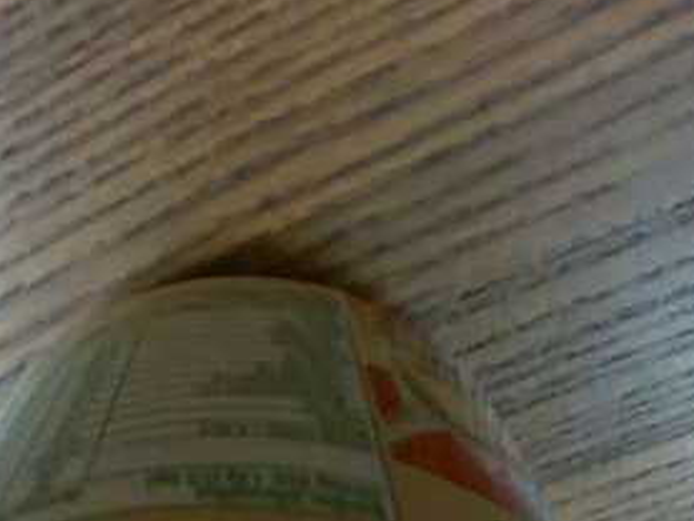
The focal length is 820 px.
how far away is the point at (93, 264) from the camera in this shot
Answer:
I'd say 94 mm.
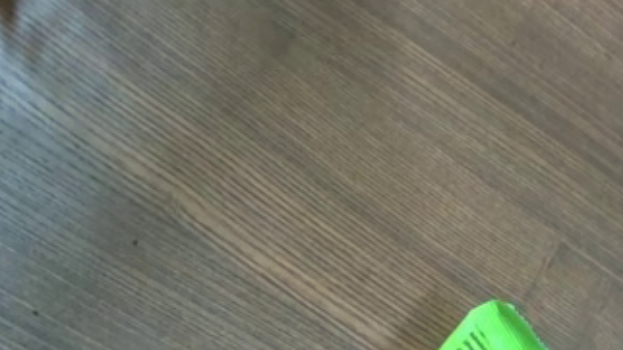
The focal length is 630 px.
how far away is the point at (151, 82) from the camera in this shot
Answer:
I'd say 271 mm.
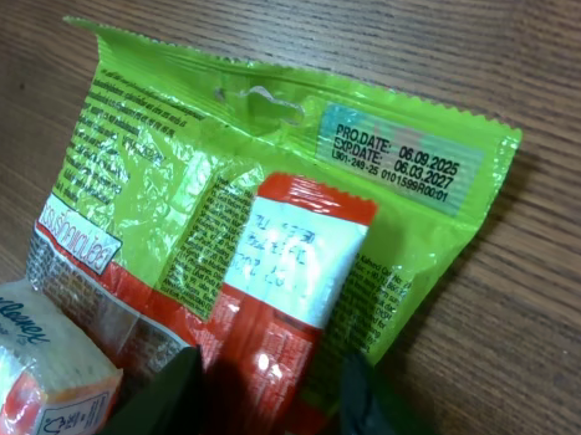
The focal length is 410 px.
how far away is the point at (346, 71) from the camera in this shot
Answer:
I'd say 125 mm.
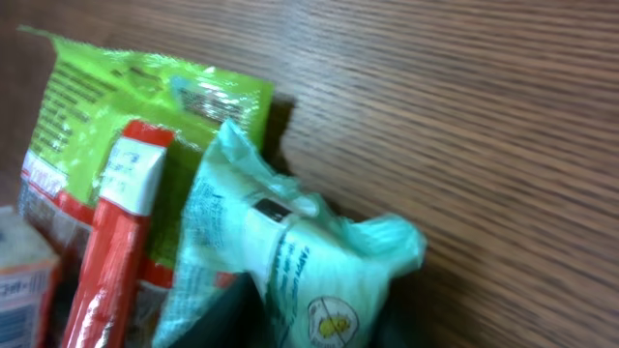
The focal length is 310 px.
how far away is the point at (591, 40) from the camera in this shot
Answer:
I'd say 80 mm.
